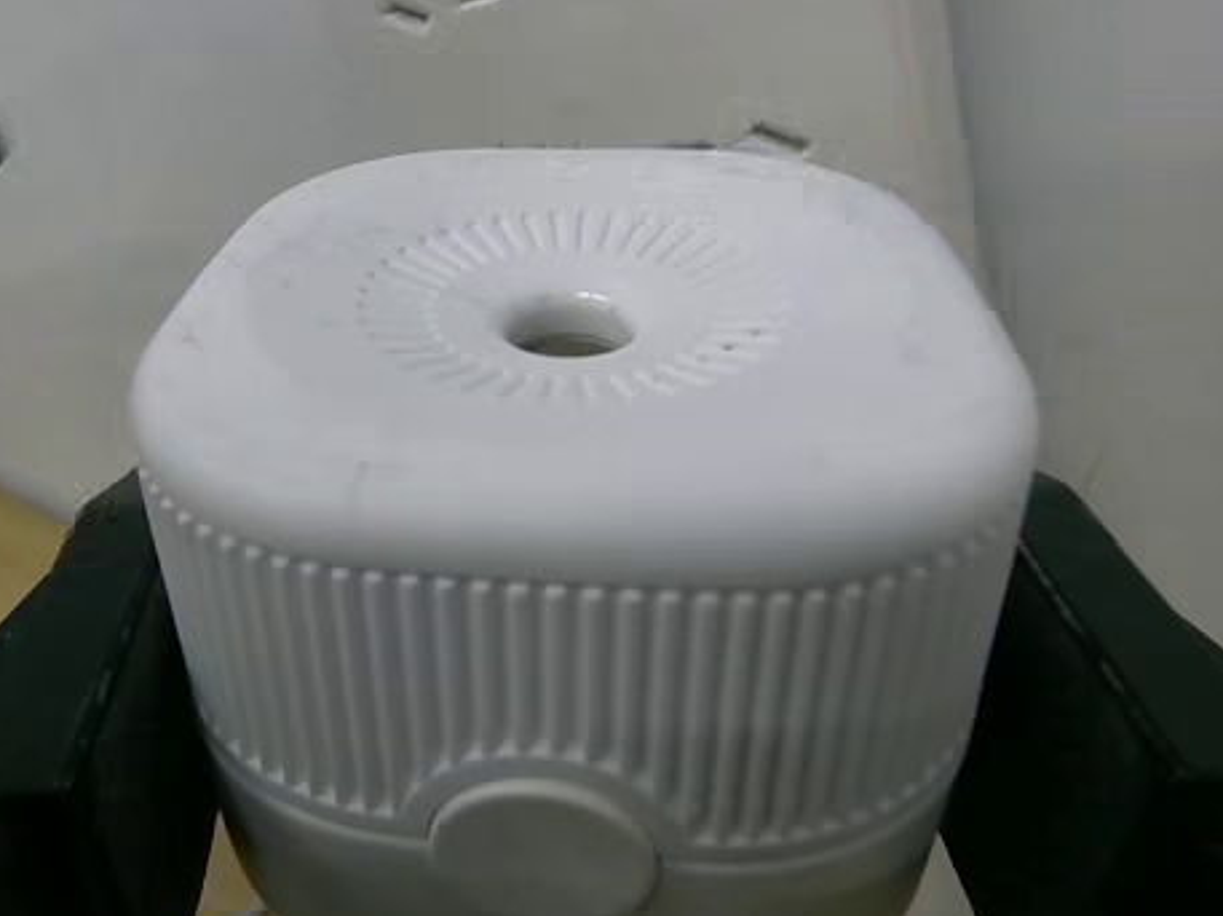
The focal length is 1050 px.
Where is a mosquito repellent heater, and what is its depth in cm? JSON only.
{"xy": [587, 480], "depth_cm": 5.6}
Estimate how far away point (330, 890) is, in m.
0.068
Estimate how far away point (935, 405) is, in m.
0.060
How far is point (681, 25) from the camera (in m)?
0.136
